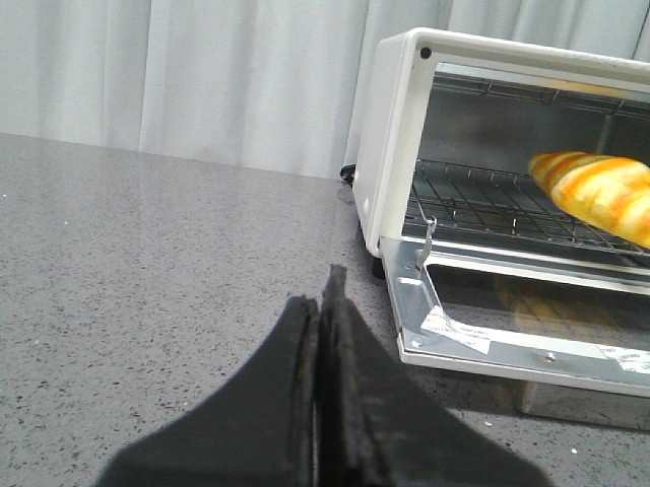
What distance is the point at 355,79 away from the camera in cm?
74.8

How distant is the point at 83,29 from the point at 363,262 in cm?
54.0

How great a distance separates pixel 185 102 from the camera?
2.444ft

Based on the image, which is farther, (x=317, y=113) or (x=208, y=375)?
(x=317, y=113)

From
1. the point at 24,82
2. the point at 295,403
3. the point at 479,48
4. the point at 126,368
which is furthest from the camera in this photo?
the point at 24,82

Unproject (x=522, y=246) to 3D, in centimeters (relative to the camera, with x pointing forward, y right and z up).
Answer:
(44.3, 17.4, -2.2)

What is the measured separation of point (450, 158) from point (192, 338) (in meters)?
0.43

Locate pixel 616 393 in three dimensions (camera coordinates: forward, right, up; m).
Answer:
(0.268, 0.155, -0.092)

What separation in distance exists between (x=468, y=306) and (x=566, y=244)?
0.11 m

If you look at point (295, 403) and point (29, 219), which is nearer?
point (295, 403)

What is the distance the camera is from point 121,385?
0.845 feet

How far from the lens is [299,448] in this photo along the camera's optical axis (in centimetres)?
6.2

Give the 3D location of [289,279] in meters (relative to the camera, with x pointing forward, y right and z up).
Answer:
(0.409, -0.030, -0.048)

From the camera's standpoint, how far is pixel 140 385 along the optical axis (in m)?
0.26

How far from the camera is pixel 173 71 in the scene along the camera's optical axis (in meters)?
0.73

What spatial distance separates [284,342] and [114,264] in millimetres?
334

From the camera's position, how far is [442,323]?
0.954ft

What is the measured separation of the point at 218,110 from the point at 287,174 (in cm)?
14.2

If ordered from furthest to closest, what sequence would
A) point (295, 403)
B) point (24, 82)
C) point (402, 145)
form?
point (24, 82) > point (402, 145) > point (295, 403)

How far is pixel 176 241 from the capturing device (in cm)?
45.1

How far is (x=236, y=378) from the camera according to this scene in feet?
0.27

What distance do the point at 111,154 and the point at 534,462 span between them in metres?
0.68

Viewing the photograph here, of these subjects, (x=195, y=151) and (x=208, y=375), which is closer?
(x=208, y=375)
